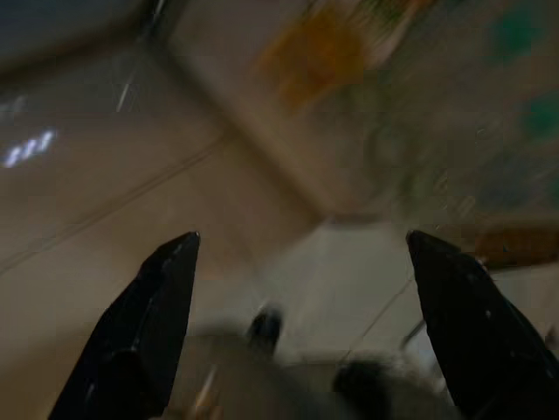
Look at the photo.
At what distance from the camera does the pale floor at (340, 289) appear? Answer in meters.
0.870 m.

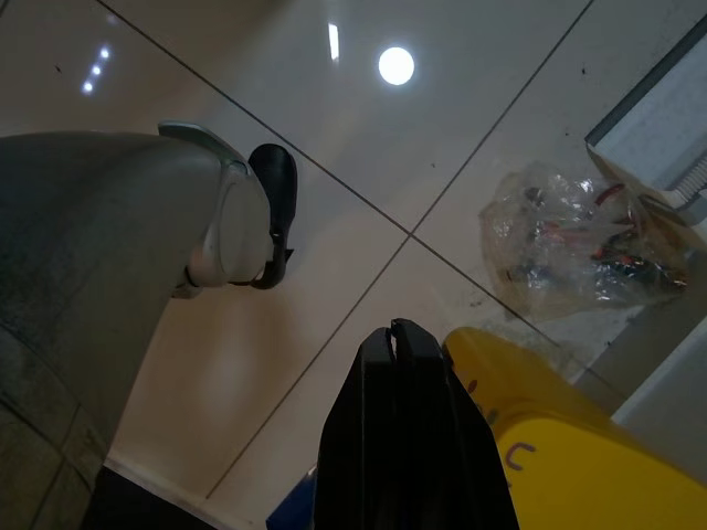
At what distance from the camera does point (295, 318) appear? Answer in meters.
0.665 m.

